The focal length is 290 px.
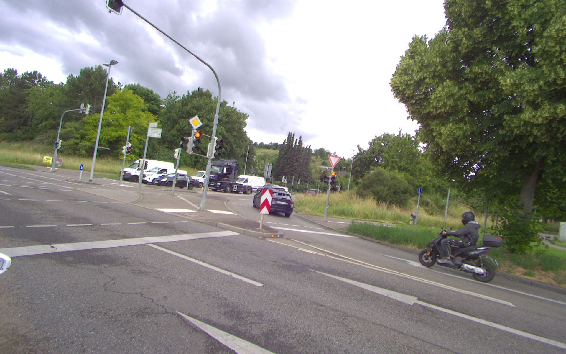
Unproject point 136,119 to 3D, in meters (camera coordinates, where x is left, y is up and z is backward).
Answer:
(23.81, 10.07, -46.92)

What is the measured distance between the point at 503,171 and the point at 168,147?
177ft

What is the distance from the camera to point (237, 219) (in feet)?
36.4

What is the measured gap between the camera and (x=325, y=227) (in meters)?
15.4

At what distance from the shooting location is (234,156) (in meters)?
64.2

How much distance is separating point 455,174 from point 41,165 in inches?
1548

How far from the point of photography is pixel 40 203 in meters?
8.94

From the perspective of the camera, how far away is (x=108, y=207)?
10038mm

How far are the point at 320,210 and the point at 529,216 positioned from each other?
13.8 metres

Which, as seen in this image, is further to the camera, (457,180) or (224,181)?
(224,181)

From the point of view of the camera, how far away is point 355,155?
45.0 meters

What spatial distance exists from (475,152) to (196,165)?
5238 cm

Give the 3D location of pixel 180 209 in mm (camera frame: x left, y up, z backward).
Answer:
(4339, -973, -12199)

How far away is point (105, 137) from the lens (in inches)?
1763

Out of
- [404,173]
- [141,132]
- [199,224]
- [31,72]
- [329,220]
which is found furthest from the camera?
[31,72]

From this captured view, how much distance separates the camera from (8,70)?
69.3m

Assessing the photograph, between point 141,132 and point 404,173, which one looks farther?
point 141,132

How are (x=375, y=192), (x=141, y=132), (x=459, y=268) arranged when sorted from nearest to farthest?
(x=459, y=268) → (x=375, y=192) → (x=141, y=132)

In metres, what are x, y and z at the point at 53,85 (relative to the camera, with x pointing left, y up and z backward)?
(45.81, 19.03, -57.74)

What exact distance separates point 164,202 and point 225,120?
153 feet

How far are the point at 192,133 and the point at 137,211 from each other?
47.6m

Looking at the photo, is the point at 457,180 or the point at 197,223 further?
the point at 457,180

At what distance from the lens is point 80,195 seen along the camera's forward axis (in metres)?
12.3
